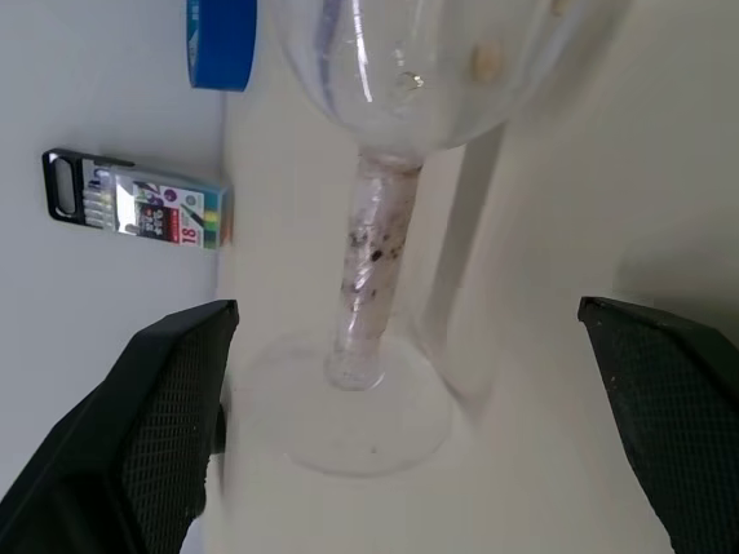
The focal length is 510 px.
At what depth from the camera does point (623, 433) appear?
3.44 inches

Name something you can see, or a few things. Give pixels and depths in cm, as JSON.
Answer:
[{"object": "stem", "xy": [371, 267], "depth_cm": 13.5}]

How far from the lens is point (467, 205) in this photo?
151mm

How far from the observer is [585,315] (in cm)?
10.6

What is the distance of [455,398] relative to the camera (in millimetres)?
162

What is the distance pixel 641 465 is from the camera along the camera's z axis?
0.08m

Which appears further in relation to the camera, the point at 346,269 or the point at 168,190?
the point at 168,190

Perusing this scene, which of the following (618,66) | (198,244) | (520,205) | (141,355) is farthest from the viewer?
(198,244)

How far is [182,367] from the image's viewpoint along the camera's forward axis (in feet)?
0.24

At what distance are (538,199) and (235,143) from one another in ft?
1.44

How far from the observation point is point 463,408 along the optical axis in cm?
15.8

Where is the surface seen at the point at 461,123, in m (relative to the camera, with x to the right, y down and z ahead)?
(0.018, -0.030, 0.099)

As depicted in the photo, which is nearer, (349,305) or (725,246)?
(725,246)

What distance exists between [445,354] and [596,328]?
71mm

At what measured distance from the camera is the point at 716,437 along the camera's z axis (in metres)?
0.07

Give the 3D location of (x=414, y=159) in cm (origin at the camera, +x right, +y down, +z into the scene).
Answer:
(1.0, -2.7, 11.5)

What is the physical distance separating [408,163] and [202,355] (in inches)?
2.52

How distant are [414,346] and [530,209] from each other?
0.245 feet
